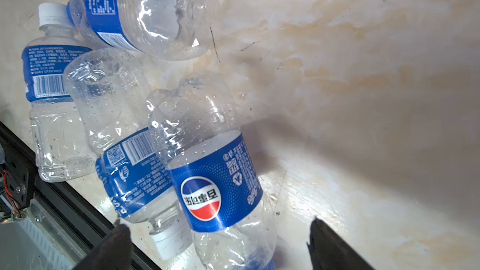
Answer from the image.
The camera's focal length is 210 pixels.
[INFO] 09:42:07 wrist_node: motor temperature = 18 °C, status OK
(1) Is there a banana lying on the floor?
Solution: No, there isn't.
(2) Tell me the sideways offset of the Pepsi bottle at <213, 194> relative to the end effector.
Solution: The sideways correction needed to align the end effector with the Pepsi bottle at <213, 194> is 0.2 centimeters left.
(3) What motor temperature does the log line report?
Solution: The log line reports a motor temperature of 18 °C.
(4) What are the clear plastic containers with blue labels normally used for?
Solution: They are normally used for holding drinks.
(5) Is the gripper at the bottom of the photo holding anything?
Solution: It doesn't appear to be holding anything.
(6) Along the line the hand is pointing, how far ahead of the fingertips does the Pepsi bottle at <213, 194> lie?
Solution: Along the tool axis, the Pepsi bottle at <213, 194> sits beyond the tool tip by 2.9 centimeters.
